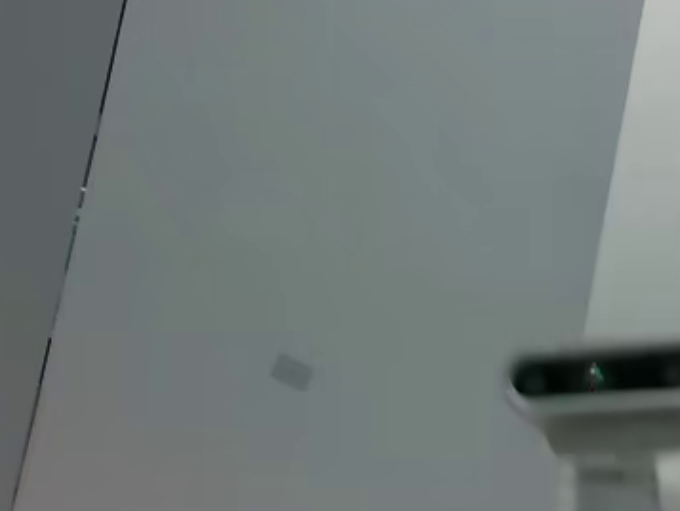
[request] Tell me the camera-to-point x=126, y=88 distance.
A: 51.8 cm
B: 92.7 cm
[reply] B
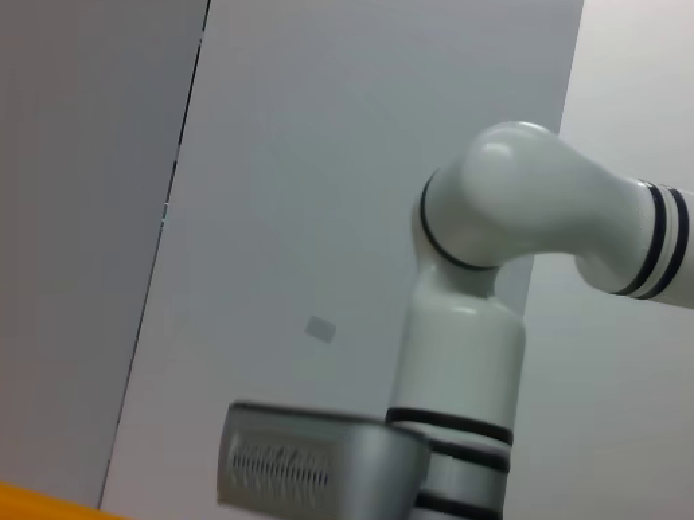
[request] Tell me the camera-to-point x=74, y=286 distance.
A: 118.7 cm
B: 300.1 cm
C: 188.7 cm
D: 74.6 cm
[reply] D
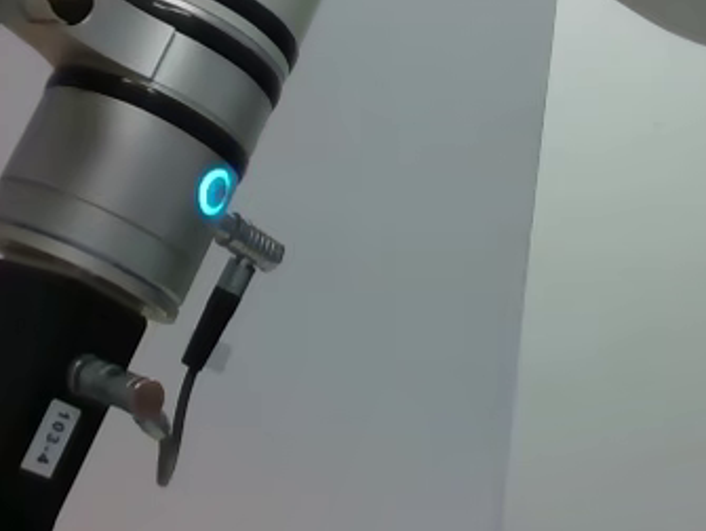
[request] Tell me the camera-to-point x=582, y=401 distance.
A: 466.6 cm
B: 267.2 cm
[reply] B
